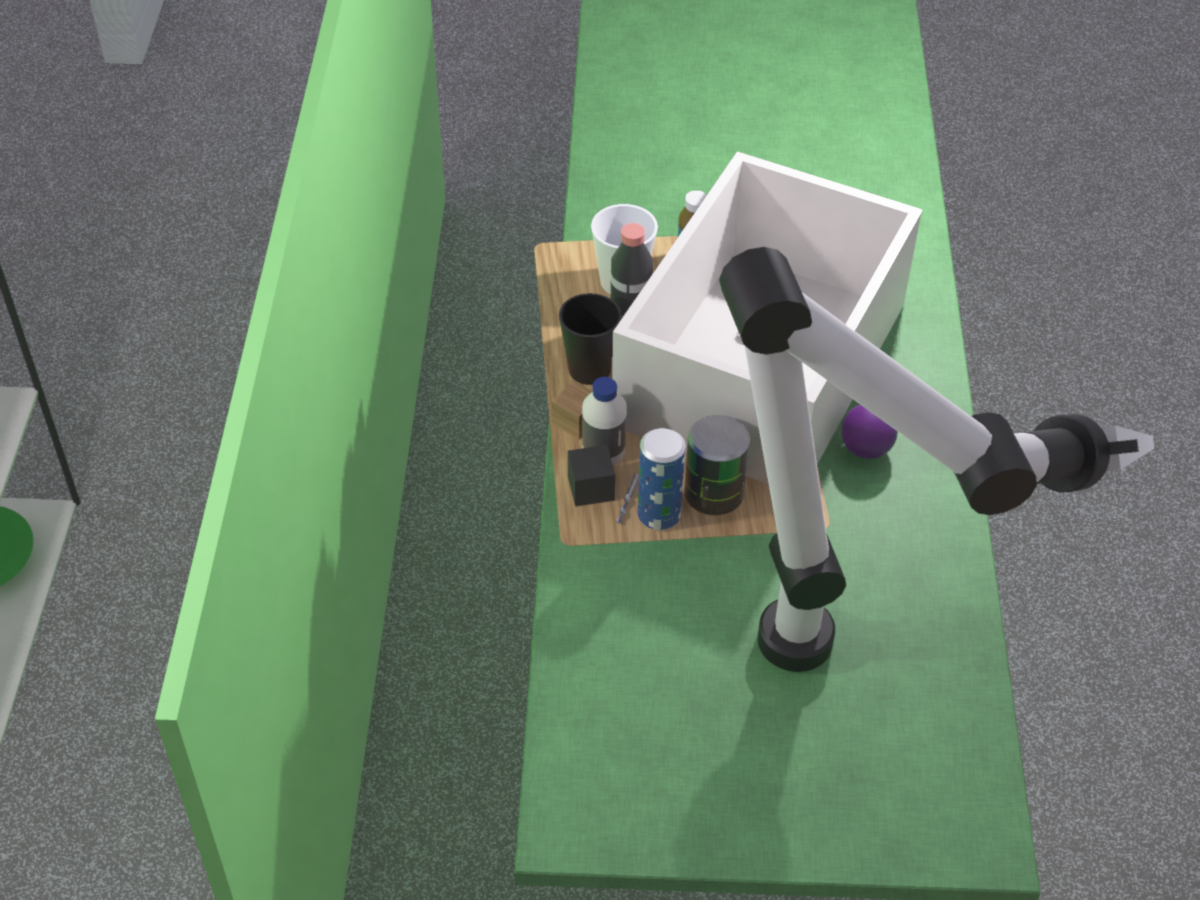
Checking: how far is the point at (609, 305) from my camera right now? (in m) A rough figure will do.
Depth: 2.3 m.

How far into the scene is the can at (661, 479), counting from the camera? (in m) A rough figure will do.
Roughly 2.1 m.

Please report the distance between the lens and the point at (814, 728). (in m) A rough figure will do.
It's roughly 2.0 m from the lens.

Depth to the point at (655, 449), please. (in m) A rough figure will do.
It's roughly 2.0 m from the lens.

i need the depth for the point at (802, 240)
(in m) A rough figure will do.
About 2.4 m.

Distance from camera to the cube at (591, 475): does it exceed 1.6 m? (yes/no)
yes

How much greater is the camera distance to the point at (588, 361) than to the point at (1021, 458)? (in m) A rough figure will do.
0.6 m more distance.

